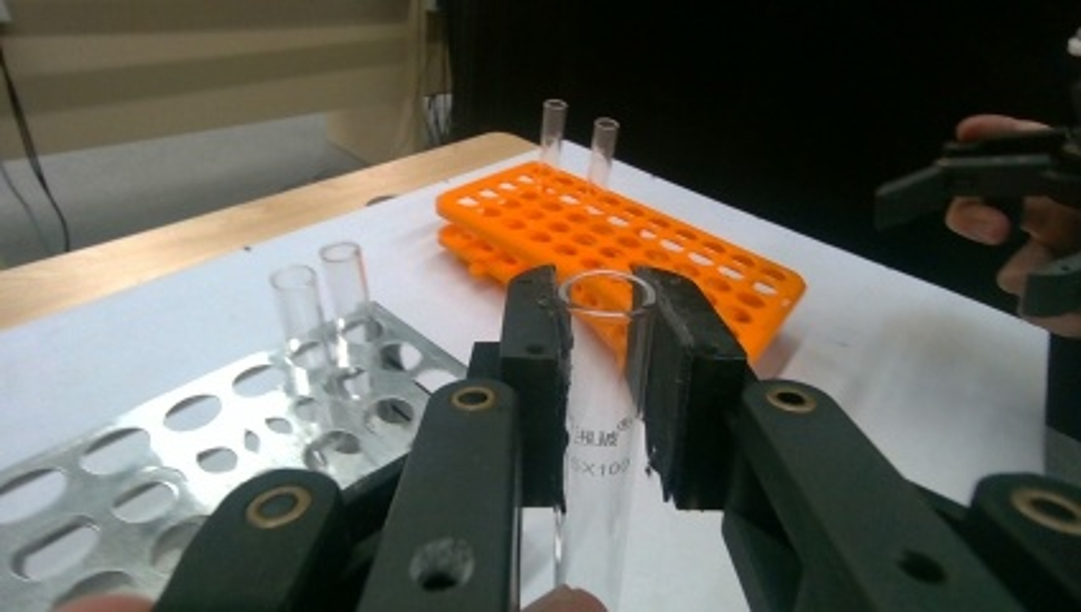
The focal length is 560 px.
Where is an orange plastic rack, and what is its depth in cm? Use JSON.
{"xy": [531, 218], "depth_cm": 40.5}
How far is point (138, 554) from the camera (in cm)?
15.0
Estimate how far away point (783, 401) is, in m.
0.07
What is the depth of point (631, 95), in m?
1.26
